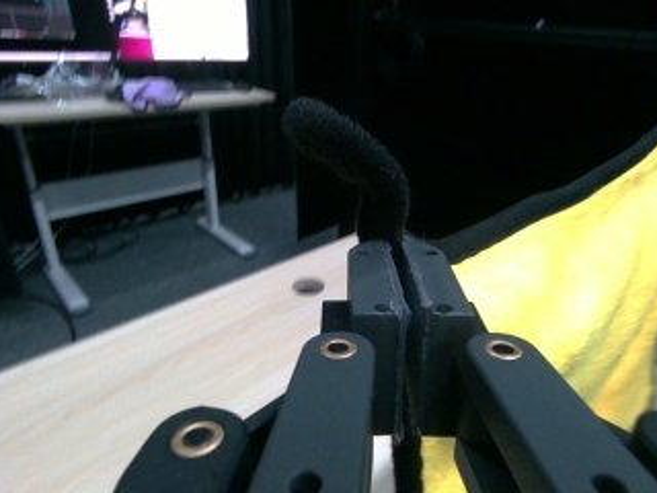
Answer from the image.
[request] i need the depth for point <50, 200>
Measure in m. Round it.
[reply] Roughly 1.92 m
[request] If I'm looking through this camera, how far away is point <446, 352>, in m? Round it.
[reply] Roughly 0.08 m
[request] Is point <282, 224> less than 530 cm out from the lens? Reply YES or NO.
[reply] YES
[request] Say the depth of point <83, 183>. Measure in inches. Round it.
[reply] Roughly 78 in
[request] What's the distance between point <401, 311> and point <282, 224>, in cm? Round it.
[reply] Roughly 258 cm
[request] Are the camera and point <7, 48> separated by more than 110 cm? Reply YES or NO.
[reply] YES
